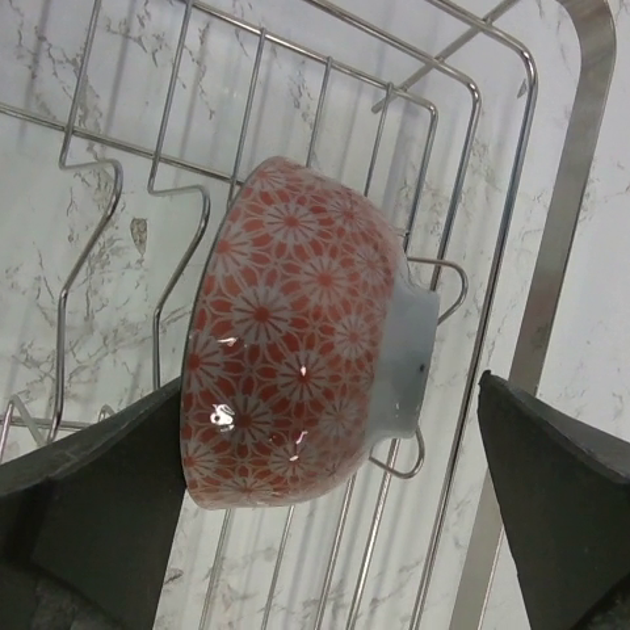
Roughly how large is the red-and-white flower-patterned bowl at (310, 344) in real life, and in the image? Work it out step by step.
Physical size ≈ 9.1 cm
Edges: (278, 504), (341, 185)
Size in pixels = √((341 - 278)² + (504 - 185)²) = 325 px
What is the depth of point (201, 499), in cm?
13.4
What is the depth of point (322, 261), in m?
0.130
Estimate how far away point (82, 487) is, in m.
0.083
